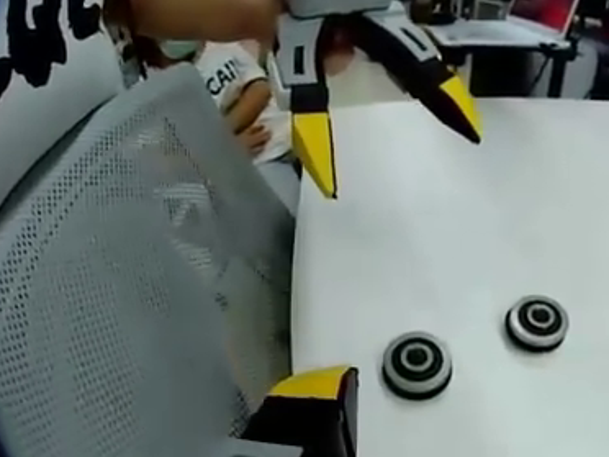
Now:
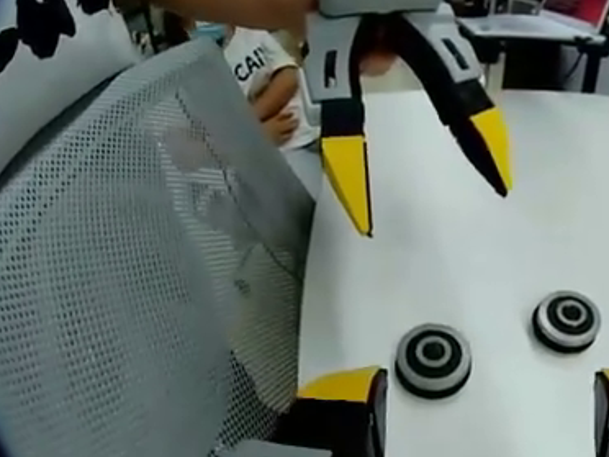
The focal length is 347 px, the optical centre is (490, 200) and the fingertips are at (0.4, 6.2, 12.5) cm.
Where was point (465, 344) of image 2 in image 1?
[445, 350]
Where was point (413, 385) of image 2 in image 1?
[398, 388]
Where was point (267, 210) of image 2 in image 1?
[245, 223]
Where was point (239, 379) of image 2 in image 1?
[229, 392]
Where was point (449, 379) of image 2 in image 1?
[431, 382]
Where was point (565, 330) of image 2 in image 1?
[536, 331]
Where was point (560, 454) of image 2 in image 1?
[540, 452]
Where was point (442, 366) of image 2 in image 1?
[425, 370]
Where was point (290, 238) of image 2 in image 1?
[270, 251]
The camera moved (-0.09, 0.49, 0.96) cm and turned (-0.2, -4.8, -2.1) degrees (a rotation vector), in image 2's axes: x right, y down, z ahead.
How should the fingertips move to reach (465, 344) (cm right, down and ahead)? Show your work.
In image 1: (445, 350)
Lens distortion: small
With the camera's turn undone = (445, 350) rotated by (0.2, 4.8, 2.1) degrees = (469, 346)
Parallax in x = 469 − 465 = 4 px, too small to triangulate
Depth by eye ≈ 18.6 cm
Right of the camera ≈ -1.4 cm
Down from the camera ≈ 8.3 cm
From the fingertips = (right, down, depth) − fingertips = (-1.4, 8.3, 18.6) − (0.4, 6.2, 12.5) = (-1.8, 2.1, 6.1) cm
If I closed now, would that point be between the fingertips? no
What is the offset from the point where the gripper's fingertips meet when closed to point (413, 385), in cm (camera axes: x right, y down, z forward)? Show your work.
In image 1: (398, 388)
Lens distortion: too large to triangulate
Depth by eye ≈ 16.5 cm
Right of the camera ≈ -4.2 cm
Down from the camera ≈ 10.0 cm
From the fingertips = (right, down, depth) − fingertips = (-4.2, 10.0, 16.5) − (0.4, 6.2, 12.5) = (-4.6, 3.8, 4.0) cm
If I closed now, would that point be between the fingertips? no
